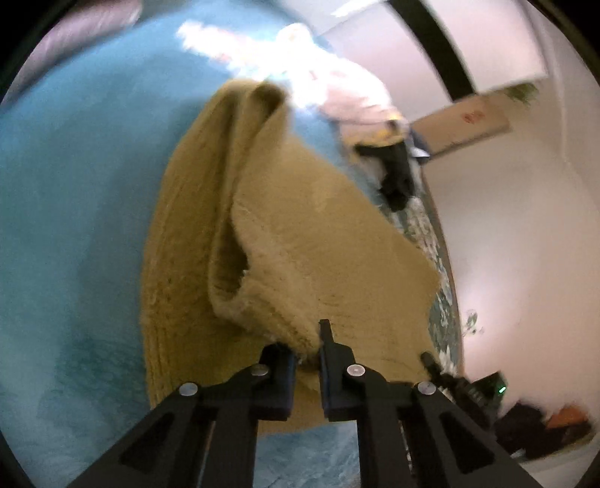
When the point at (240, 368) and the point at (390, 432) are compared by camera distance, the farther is the point at (240, 368).
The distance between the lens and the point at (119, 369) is 8.4 cm.
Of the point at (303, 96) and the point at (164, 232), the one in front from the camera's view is the point at (164, 232).
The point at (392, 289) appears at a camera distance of 25.9 cm.
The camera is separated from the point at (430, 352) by 27.5 cm.
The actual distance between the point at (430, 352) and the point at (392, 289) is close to 12.2 cm.
